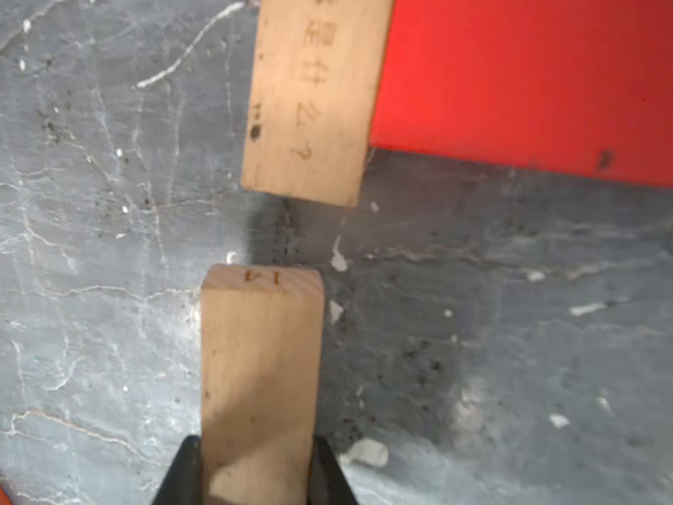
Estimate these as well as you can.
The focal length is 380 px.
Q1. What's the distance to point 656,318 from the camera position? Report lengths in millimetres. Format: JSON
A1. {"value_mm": 97}

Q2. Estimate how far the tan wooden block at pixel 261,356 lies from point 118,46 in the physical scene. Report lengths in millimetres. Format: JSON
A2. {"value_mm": 82}

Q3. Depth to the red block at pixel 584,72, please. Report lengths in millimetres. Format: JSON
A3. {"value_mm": 73}

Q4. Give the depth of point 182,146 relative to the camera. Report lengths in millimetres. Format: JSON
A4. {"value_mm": 93}

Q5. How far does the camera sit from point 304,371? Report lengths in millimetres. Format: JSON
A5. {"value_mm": 80}

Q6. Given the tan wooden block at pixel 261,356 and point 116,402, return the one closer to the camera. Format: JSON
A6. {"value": "tan wooden block at pixel 261,356"}

